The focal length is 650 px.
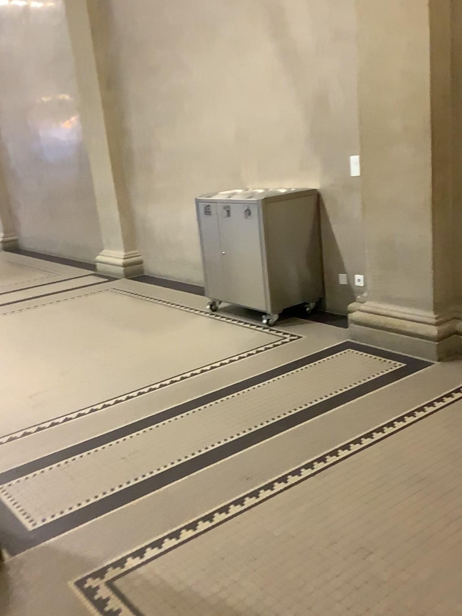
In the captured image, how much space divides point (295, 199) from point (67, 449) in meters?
2.59

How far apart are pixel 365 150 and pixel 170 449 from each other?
233cm

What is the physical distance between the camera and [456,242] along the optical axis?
3.99 meters

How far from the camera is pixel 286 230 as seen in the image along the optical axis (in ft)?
16.2

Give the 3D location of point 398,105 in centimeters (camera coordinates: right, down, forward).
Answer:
(102, -124, 395)

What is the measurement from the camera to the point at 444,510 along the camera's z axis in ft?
8.11

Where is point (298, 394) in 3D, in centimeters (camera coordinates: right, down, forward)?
(39, 50, 373)

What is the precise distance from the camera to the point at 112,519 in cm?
265

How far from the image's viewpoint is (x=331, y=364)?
13.6 ft

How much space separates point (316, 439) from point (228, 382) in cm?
96

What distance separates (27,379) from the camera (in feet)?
14.5

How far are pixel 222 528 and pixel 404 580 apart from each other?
73 centimetres

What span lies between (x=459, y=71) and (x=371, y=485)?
8.13ft

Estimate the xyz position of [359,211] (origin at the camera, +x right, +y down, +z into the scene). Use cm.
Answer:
(88, -66, 443)

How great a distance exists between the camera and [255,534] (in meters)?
2.46

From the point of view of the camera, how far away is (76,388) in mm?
4168

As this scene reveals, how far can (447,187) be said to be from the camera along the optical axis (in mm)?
3911
